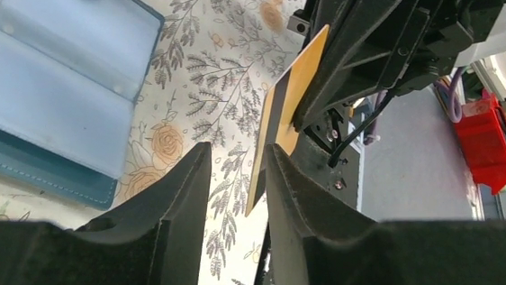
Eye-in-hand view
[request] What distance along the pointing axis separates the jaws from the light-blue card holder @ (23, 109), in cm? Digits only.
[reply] 4
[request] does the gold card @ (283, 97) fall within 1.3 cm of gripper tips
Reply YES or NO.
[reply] NO.
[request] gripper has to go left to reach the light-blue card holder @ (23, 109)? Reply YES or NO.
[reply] YES.
